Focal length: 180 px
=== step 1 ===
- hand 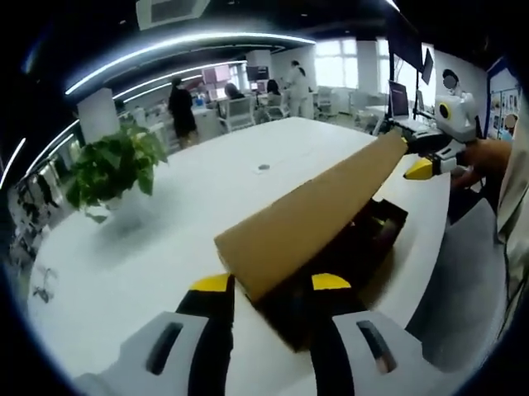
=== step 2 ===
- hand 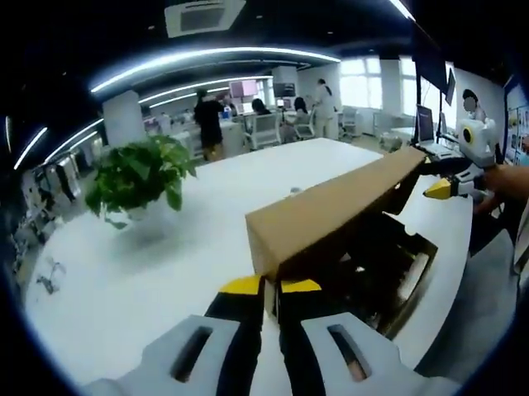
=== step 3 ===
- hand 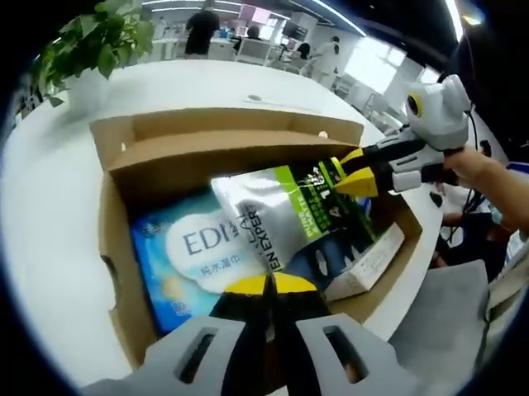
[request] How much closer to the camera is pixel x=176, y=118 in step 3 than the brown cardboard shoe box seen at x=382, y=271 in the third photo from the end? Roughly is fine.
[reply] 47 mm
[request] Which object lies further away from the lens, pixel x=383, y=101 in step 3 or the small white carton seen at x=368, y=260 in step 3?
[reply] Pixel x=383, y=101 in step 3
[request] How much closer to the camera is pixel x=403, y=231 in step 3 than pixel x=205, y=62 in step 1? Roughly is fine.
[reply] 4178 mm
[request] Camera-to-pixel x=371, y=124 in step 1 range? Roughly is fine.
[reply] ~2194 mm
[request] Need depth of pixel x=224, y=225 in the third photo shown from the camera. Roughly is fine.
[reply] ~141 mm
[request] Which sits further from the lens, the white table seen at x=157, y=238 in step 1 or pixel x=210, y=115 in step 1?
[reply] Pixel x=210, y=115 in step 1
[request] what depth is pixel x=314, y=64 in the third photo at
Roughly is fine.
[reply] ~2683 mm
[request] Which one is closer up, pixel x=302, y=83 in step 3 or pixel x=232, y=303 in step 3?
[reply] Pixel x=232, y=303 in step 3
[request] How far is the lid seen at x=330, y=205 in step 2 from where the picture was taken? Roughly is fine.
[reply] ~113 mm
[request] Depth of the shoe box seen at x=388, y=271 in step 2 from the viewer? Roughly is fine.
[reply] ~234 mm
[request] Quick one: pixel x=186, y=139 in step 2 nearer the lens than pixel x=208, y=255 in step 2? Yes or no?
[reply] No
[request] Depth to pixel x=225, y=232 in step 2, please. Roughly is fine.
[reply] ~459 mm
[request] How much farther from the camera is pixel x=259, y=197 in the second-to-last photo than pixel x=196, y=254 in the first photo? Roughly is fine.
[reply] 258 mm
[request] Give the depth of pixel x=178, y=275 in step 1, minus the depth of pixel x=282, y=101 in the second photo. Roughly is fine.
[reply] -3284 mm
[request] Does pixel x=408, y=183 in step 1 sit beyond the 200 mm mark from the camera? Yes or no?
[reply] Yes
